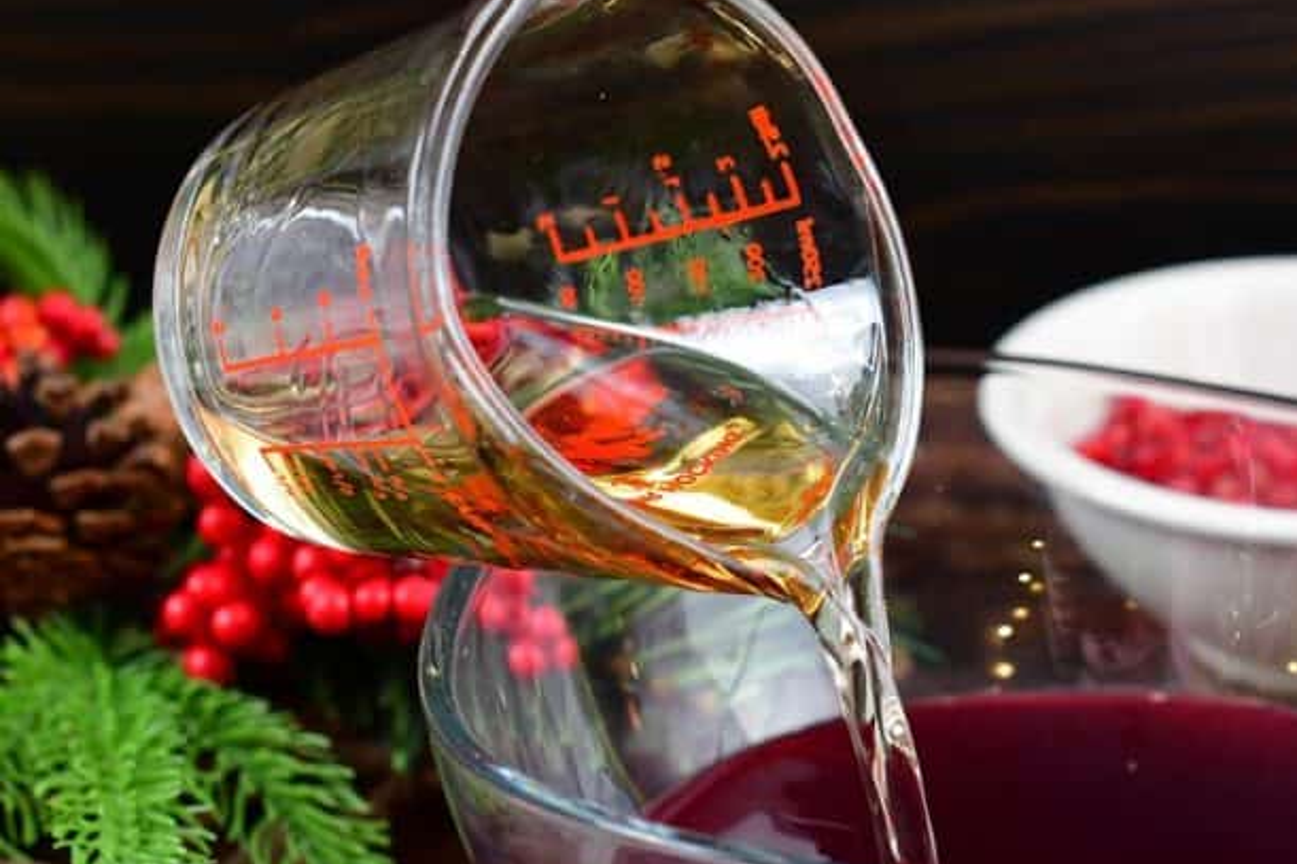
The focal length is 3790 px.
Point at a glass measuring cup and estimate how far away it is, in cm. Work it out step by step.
Pixel: (552, 291)
Edge pixels: (162, 285), (911, 304)
Apparent size = √((911 - 162)² + (304 - 285)²) = 749 px
True size ≈ 11.3 cm
Distance = focal length × true size / apparent size = 3790 × 11.3 / 749 = 57.2 cm
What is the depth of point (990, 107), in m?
0.852
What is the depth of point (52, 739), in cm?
65.7
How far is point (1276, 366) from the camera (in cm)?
81.6
